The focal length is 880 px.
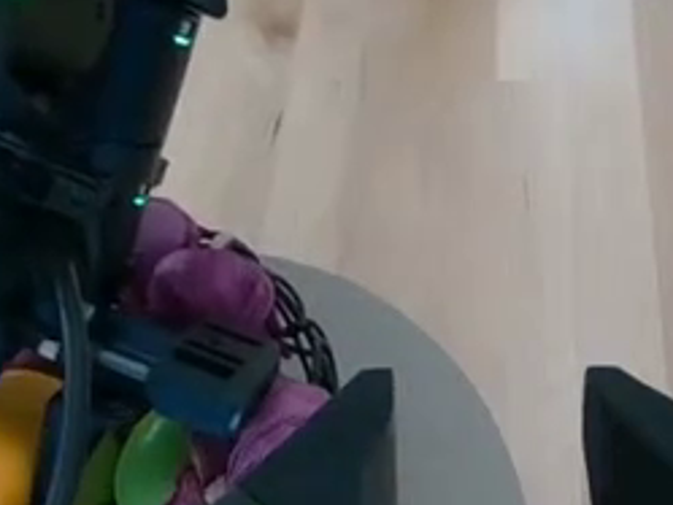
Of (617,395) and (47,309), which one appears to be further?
(47,309)

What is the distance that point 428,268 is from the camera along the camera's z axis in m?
0.515

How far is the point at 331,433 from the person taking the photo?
3.32 inches

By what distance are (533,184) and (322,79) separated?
168 mm

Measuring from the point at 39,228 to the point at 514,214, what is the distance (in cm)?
31.3

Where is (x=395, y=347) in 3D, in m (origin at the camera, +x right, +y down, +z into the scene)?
(0.034, 0.053, 0.489)

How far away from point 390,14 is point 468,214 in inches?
7.31

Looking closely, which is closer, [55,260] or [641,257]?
[55,260]

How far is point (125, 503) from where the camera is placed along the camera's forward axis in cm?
35.7

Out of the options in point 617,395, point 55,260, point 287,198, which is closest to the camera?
point 617,395

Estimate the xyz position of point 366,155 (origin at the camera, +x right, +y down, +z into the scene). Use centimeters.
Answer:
(2.0, -6.3, 56.8)

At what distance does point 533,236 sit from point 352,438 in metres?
0.451

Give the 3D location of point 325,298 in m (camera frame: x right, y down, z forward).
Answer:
(-0.005, 0.027, 0.513)

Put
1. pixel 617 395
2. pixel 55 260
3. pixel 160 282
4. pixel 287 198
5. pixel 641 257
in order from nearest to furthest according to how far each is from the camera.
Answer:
pixel 617 395, pixel 55 260, pixel 160 282, pixel 641 257, pixel 287 198

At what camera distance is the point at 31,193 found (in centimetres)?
29.3

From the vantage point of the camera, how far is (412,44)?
615 mm

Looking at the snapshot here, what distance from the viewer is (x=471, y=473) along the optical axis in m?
0.444

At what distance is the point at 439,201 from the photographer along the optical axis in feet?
1.773

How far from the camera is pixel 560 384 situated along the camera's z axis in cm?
46.4

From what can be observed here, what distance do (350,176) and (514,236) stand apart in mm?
113

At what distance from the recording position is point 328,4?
0.648m

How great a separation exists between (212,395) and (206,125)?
0.343 meters

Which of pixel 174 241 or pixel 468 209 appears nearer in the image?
pixel 174 241
